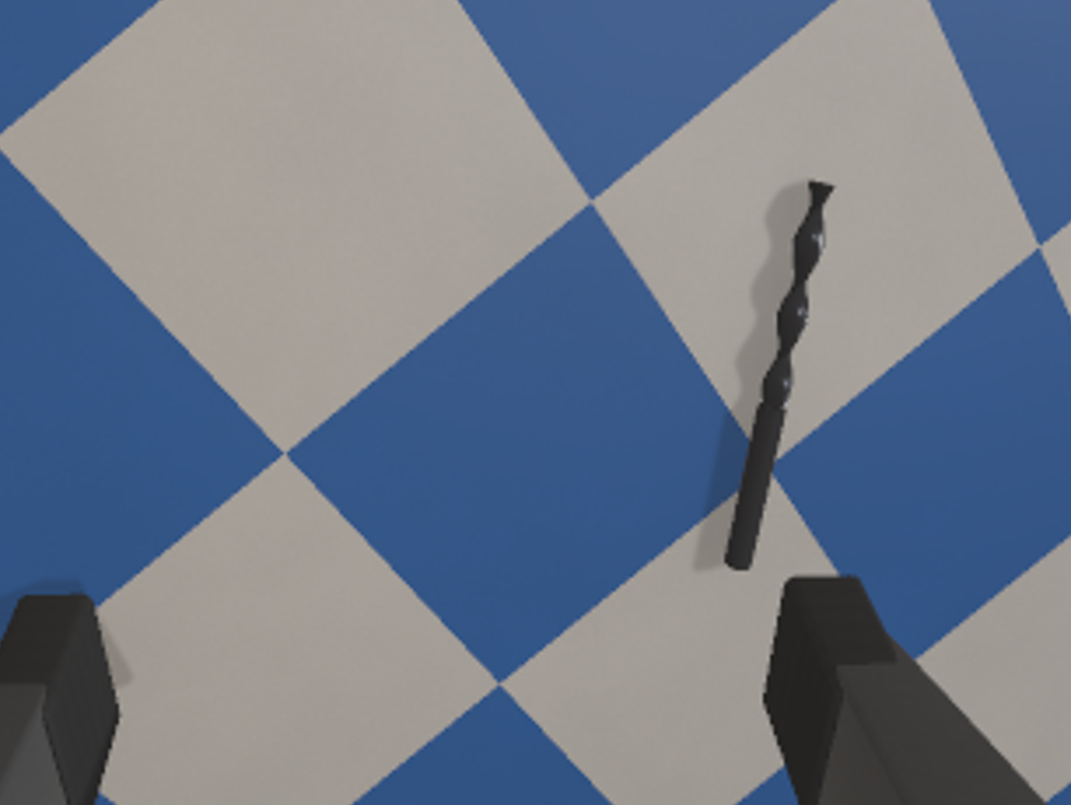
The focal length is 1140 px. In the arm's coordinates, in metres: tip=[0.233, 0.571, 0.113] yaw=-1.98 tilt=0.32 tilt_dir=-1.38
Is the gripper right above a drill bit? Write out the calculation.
Drill bit: pixel (775, 386)
Spot straight below the gripper: (354, 486)
Gap right in the image ~ 0.068 m
Gap up in the image ~ 0.009 m
Image right, in the arm's axes = (cos(yaw), sin(yaw)) = (cos(-1.98), sin(-1.98)) = (-0.398, -0.917)
Image up, in the arm's axes = (-sin(yaw), cos(yaw)) = (0.917, -0.398)
Move = gap right * image right + gap up * image up = 0.068 * (-0.398, -0.917) + 0.009 * (0.917, -0.398) = (-0.019, -0.066) m
Target = tip + move = (0.233, 0.571) + (-0.019, -0.066) = (0.214, 0.505) m
Distance to move = sqrt((-0.019)**2 + (-0.066)**2) = 0.069 m
Lined up (within 0.02 m)? 0.069 >= 0.02, so no
